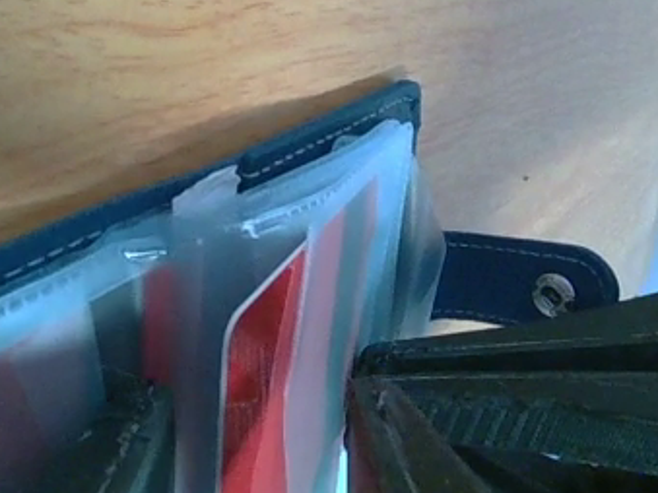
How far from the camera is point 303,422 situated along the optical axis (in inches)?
4.81

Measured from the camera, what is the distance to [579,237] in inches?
13.76

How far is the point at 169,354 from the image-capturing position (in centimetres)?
9.5

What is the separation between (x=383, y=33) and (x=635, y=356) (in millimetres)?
77

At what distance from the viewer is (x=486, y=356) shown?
0.150 meters

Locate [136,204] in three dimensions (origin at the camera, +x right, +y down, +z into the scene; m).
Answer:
(-0.024, -0.005, 0.092)

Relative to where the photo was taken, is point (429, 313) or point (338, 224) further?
point (429, 313)

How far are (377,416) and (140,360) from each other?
30 mm

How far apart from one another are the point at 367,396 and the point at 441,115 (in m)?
0.100

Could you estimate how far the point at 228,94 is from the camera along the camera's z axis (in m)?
0.106

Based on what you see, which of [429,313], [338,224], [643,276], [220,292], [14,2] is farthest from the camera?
[643,276]

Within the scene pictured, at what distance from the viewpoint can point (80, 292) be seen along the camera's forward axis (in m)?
0.082

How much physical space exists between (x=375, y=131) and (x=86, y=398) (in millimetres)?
70

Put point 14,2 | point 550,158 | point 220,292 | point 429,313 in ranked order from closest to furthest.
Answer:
point 14,2 → point 220,292 → point 429,313 → point 550,158

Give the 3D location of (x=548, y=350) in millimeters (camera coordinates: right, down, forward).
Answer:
(41, 19, 150)

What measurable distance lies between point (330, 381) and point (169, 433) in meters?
0.047

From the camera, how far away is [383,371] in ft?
0.489

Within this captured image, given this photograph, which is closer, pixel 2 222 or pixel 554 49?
pixel 2 222

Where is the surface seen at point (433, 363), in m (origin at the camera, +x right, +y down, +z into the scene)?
(0.019, 0.022, 0.150)

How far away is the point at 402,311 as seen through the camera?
0.161m

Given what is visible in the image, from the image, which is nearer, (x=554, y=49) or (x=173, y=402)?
(x=173, y=402)

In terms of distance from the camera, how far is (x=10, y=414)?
7.7cm

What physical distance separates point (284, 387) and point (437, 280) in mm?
71
